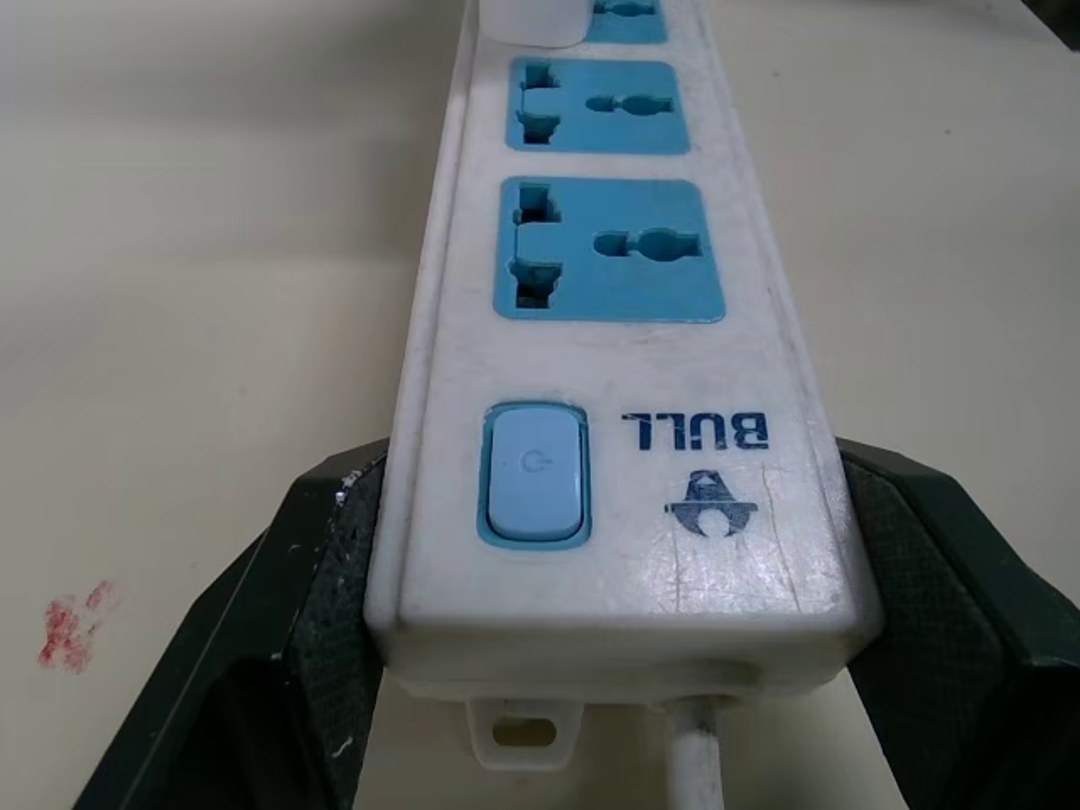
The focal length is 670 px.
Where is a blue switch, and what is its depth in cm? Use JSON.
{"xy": [535, 473], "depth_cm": 7.6}
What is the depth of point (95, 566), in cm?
10.3
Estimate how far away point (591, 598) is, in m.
0.07
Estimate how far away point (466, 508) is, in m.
0.07
